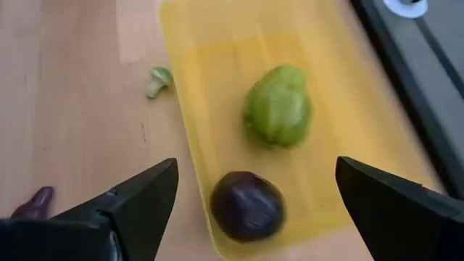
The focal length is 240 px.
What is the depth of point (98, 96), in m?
0.280
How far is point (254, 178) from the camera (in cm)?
20.9
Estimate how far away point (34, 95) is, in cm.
27.4
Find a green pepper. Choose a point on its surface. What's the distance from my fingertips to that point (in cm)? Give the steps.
Where the fingertips would meet: pixel (254, 170), depth ≈ 10.9 cm
Green pepper: pixel (279, 106), depth ≈ 23.0 cm
Ahead = object depth − fingertip depth = 23.0 − 10.9 = 12.1 cm
Right of the fingertips ≈ 3.6 cm
Down from the fingertips ≈ -4.2 cm
Straight-line distance = √(ahead² + right² + down²) = √(12.1² + 3.6² + (-4.2)²) = 13.3 cm
